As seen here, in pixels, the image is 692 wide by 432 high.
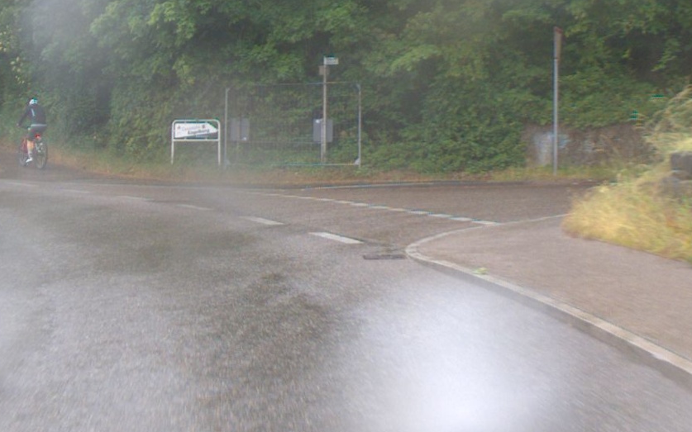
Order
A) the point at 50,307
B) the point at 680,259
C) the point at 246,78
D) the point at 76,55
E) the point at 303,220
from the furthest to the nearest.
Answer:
the point at 76,55
the point at 246,78
the point at 303,220
the point at 680,259
the point at 50,307

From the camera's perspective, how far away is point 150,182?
2923 cm

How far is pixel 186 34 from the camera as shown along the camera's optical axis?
30470 mm

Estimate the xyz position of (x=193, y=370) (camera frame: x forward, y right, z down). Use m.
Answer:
(8.43, -0.95, 0.92)

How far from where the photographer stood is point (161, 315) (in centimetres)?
1062

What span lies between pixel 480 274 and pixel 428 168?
16844 millimetres

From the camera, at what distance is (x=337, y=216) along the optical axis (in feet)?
66.4

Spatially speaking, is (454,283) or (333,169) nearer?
(454,283)

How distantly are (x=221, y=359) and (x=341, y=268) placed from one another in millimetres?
5508

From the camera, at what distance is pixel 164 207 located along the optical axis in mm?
21918

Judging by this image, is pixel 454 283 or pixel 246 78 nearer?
pixel 454 283

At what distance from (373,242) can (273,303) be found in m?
5.22

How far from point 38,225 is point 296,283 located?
6.83 m

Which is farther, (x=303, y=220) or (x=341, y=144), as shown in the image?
(x=341, y=144)

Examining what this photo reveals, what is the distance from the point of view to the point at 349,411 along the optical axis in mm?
7134

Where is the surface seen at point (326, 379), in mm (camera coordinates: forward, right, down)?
(8074, -119, 931)

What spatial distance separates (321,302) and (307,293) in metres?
0.92

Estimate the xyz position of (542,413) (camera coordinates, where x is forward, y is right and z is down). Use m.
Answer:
(7.11, 1.04, 0.99)

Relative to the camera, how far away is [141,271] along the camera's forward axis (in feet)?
44.7

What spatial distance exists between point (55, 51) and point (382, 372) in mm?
27654

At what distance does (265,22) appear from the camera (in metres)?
31.0

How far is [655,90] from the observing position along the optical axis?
3095cm

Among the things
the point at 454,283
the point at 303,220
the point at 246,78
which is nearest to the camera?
the point at 454,283
